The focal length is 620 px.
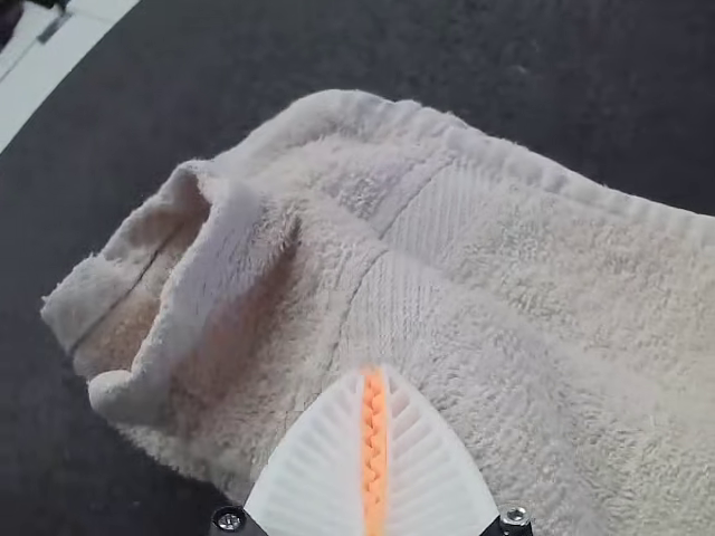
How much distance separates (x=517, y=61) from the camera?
226mm

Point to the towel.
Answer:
(468, 292)

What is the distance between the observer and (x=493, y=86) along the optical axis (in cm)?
22.4

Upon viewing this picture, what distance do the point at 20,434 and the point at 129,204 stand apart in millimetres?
125

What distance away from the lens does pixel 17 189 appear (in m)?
0.335

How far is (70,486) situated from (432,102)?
211 mm

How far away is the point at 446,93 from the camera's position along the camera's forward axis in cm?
23.1

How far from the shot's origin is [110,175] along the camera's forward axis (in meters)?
0.294

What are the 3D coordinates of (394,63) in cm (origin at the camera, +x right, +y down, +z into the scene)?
(1.3, -9.5, 25.3)

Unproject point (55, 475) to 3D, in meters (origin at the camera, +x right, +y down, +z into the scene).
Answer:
(-0.130, 0.081, 0.214)

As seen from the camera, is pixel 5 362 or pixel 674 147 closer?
pixel 674 147

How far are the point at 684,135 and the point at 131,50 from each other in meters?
0.342

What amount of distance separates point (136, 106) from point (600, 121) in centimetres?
25.1

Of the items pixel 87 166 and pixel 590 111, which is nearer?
pixel 590 111

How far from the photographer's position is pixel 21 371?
0.829 ft

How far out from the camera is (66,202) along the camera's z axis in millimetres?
299

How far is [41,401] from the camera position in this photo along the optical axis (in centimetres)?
23.8
